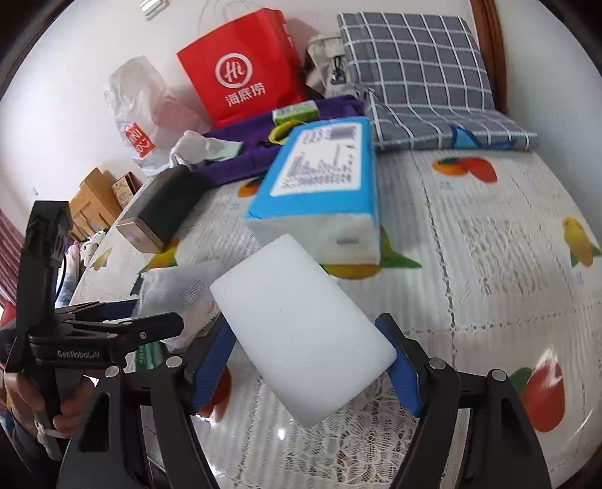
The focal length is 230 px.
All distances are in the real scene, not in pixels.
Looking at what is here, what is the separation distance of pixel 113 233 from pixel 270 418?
54.0 cm

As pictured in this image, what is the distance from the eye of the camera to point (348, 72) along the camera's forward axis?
1.106 feet

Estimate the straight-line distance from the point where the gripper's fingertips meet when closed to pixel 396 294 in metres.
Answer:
0.065

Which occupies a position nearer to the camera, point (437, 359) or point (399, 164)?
point (437, 359)

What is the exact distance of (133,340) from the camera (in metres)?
0.107

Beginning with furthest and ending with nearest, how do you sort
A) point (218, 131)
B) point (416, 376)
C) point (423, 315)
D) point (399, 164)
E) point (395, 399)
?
1. point (218, 131)
2. point (399, 164)
3. point (423, 315)
4. point (395, 399)
5. point (416, 376)

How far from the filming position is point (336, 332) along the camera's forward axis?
8.6cm

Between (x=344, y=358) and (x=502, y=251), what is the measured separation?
161 mm

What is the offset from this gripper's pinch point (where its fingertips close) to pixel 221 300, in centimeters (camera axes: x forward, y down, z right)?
(-2.9, -1.6, -4.0)

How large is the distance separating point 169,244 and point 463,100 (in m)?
0.532

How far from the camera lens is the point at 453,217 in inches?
6.82

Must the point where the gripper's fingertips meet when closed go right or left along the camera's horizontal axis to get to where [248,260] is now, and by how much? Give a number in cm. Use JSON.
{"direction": "left", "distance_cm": 2.9}

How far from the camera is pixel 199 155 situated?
1.152ft

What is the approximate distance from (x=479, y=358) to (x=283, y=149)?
23.6 centimetres

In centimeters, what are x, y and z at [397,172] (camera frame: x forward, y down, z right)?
(23.0, -9.3, 10.1)

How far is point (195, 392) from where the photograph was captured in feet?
0.201

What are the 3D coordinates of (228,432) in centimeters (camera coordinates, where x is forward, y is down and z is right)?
(11.9, 12.1, -5.3)

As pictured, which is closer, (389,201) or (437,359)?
(437,359)

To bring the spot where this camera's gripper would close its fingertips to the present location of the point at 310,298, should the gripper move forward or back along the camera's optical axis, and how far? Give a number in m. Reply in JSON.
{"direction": "back", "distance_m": 0.034}

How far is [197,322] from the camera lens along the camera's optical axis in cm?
18.3

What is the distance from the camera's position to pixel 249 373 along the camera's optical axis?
145 millimetres

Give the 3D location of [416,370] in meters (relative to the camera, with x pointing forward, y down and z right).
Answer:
(0.067, 0.040, 0.038)

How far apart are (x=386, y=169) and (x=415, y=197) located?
5.9 centimetres

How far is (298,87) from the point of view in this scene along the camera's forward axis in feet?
1.297

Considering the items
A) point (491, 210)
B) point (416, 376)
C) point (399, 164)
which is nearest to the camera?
point (416, 376)

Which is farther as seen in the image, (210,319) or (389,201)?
(389,201)

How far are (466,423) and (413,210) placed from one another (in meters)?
0.177
